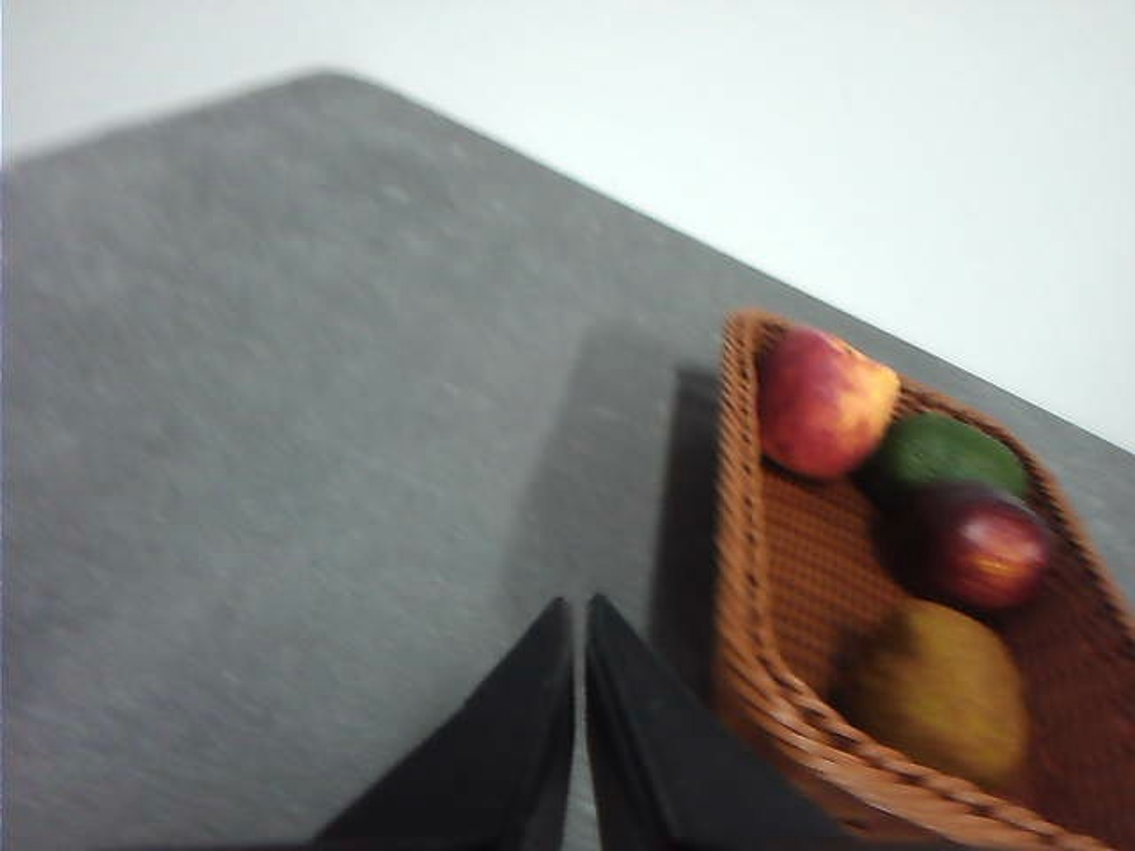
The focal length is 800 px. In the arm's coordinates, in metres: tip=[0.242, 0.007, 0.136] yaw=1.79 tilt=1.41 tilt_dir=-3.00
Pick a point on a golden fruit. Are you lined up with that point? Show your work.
Golden fruit: at (939, 688)
Going straight down, the gripper lands: below the picture
Gap right in the picture ≈ 0.155 m
Gap up in the picture ≈ 0.092 m
Picture right, in the arm's axes = (cos(yaw), sin(yaw)) = (cos(1.79), sin(1.79)) = (-0.217, 0.976)
Picture up, in the arm's axes = (-sin(yaw), cos(yaw)) = (-0.976, -0.217)
Move = gap right × picture right + gap up × picture up = 0.155 × (-0.217, 0.976) + 0.092 × (-0.976, -0.217) = (-0.123, 0.131) m
Goal = tip + move = (0.242, 0.007) + (-0.123, 0.131) = (0.119, 0.138) m
Length of the move = √((-0.123)² + 0.131²) = 0.180 m
Lined up (within 0.02 m)? 0.180 ≥ 0.02, so no
